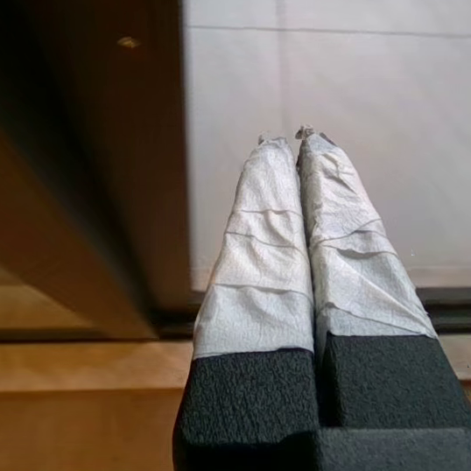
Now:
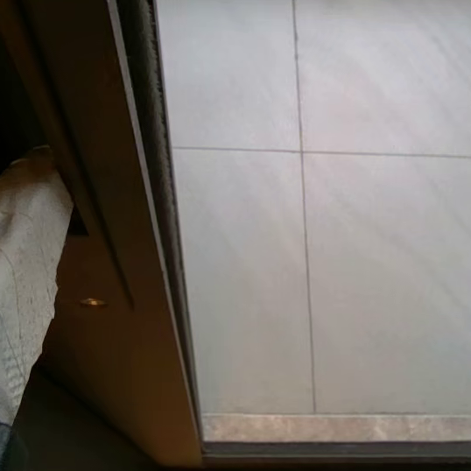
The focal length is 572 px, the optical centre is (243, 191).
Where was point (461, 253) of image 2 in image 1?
[430, 125]
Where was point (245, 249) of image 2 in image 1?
[228, 122]
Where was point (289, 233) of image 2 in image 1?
[269, 107]
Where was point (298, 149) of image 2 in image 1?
[278, 27]
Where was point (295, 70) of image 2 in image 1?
out of view
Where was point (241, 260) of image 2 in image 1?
[224, 133]
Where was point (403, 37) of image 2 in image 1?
out of view
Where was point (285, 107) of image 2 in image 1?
out of view
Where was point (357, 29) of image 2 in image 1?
out of view
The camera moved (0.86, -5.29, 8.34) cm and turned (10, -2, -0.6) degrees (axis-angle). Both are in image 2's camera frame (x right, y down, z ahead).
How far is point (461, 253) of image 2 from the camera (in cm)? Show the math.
Match in image 1: (430, 125)
Lens distortion: small
Without the rotation = (430, 125) rotated by (-10, 2, 0.6) degrees = (452, 227)
Disparity in y = 227 - 253 = -26 px
Pixels from centre = 227 - 191 = 36 px
Depth = (focal length × move down - pixels from centre × move ahead) / disparity = (572 × (-5.29) - 36 × 8.34) / (-26) = (-3025.88 - 300.24) / (-26) = -3326.12 / (-26) = 127.9 cm
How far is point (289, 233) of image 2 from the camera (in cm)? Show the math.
Match in image 1: (269, 107)
Lens distortion: small
Without the rotation = (269, 107) rotated by (-10, 2, 0.6) degrees = (289, 208)
Disparity in y = 208 - 233 = -25 px
Pixels from centre = 208 - 191 = 17 px
Depth = (focal length × move down - pixels from centre × move ahead) / disparity = (572 × (-5.29) - 17 × 8.34) / (-25) = (-3025.88 - 141.78) / (-25) = -3167.66 / (-25) = 126.7 cm
